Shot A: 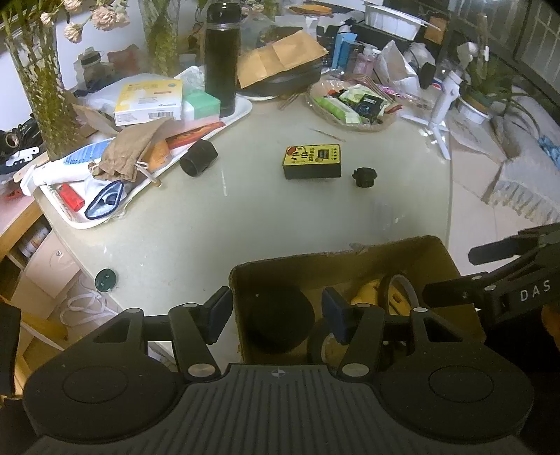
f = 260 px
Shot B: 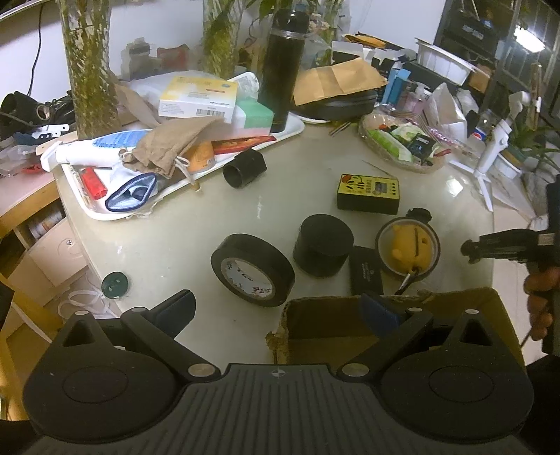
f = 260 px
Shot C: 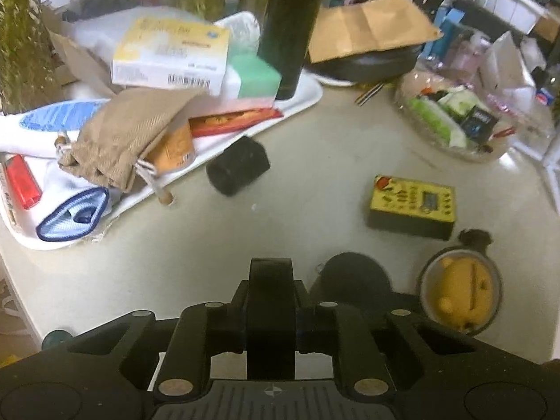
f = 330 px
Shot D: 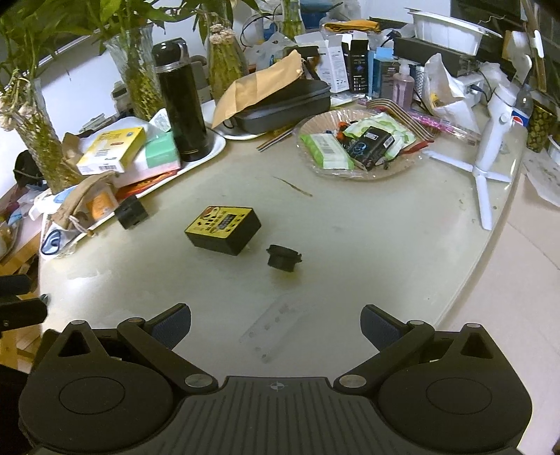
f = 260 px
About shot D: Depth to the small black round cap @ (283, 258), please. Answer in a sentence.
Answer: I'd say 27.7 centimeters.
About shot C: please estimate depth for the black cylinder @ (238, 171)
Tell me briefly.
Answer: 29.2 centimeters or so.
